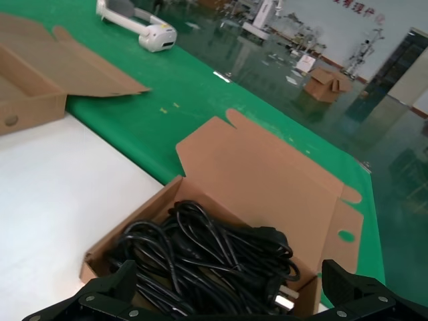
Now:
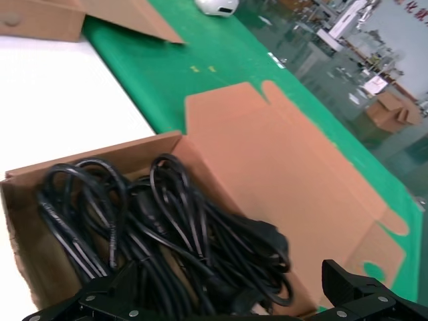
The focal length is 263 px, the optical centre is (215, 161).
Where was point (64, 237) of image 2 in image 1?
[140, 283]
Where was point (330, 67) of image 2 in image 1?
[262, 56]
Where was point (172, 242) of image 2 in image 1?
[210, 263]
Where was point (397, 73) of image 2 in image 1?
[321, 47]
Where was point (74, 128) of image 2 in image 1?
[96, 197]
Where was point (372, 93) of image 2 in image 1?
[305, 71]
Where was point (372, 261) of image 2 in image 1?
[343, 229]
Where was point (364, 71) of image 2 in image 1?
[293, 51]
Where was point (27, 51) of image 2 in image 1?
[29, 142]
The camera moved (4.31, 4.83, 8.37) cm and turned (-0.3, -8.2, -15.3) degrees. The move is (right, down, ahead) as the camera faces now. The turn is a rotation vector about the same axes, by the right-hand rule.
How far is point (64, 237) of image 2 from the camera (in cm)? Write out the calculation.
Same point in image 1: (140, 283)
Lens distortion: small
With the camera's turn undone = (140, 283) rotated by (0.3, 8.2, 15.3) degrees = (151, 259)
Disparity in x = 151 - 64 = 87 px
Pixels from centre = 151 - 215 = -64 px
Depth = (focal length * move right - pixels from centre * move ahead) / disparity = (263 * 4.31 - (-64) * 8.37) / 87 = (1133.53 - (-535.68)) / 87 = 1669.21 / 87 = 19.2 cm
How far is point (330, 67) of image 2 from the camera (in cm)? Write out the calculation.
Same point in image 1: (262, 56)
Lens distortion: small
With the camera's turn undone = (262, 56) rotated by (0.3, 8.2, 15.3) degrees = (330, 72)
Disparity in y = 72 - 67 = 5 px, too small to triangulate
Estimated depth ~ 436.5 cm
